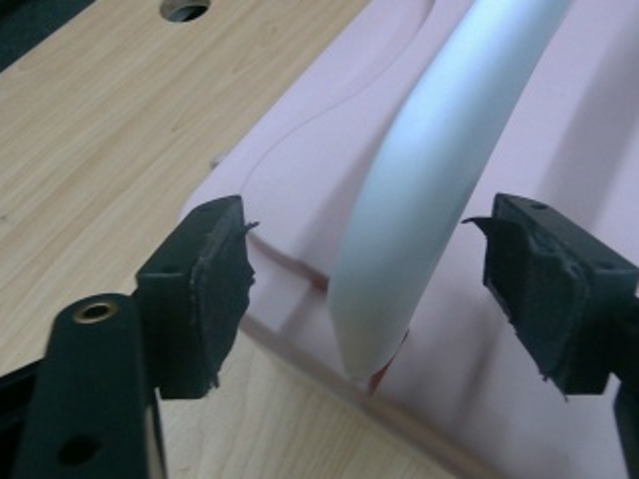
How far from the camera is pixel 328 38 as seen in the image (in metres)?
0.386

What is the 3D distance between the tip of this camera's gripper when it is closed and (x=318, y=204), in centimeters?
7.5

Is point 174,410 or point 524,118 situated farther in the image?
point 174,410

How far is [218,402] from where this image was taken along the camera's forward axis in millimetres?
253

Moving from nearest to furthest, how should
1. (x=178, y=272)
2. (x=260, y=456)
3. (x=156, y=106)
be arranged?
(x=178, y=272)
(x=260, y=456)
(x=156, y=106)

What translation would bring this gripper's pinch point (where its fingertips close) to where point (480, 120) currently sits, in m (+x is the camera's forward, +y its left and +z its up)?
(-0.021, -0.023, 0.019)

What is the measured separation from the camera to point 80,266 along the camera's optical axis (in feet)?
0.991

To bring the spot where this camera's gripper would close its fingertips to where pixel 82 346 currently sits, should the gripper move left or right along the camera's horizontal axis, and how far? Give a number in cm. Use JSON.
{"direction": "left", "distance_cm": 4.5}

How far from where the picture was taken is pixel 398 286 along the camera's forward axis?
0.087 metres

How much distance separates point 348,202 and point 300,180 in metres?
0.023

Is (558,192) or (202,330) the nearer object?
(202,330)

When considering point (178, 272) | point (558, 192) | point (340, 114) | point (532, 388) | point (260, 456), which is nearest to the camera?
point (178, 272)

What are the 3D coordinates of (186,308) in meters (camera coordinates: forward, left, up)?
(0.078, 0.023, -0.012)

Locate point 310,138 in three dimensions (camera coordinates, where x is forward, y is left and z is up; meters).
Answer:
(0.195, 0.004, 0.045)

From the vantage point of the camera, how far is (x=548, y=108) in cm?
19.3

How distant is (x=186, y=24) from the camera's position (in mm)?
411

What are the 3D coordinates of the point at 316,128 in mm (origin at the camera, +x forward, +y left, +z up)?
(197, 1, 50)

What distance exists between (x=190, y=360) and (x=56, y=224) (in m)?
0.292

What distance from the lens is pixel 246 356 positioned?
263mm

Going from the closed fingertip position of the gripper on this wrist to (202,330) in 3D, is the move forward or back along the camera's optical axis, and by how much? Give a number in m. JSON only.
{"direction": "back", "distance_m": 0.027}

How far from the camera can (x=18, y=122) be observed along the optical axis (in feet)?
1.214

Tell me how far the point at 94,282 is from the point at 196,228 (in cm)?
23.8

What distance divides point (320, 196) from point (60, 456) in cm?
14.2

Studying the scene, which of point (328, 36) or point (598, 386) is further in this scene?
point (328, 36)

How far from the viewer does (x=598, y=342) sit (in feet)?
0.248

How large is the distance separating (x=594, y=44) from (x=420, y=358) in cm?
17.5

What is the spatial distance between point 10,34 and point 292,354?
1.790 meters
